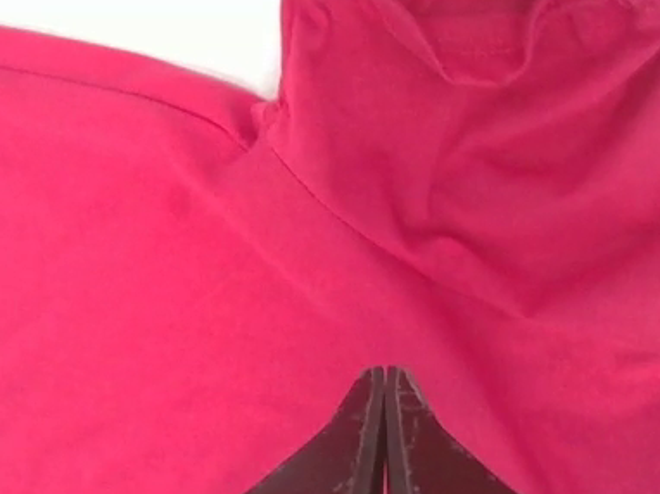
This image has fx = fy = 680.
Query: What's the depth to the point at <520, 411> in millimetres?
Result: approx. 248 mm
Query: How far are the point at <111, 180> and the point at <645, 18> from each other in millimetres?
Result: approx. 211 mm
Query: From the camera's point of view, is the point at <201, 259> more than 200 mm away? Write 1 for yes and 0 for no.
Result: 1
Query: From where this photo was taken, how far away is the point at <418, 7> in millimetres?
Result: approx. 238 mm
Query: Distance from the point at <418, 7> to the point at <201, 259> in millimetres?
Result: approx. 130 mm
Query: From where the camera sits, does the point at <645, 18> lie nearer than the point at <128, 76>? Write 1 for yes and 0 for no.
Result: 1
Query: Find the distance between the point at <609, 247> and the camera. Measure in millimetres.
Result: approx. 233 mm
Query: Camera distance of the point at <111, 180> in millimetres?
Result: approx. 290 mm
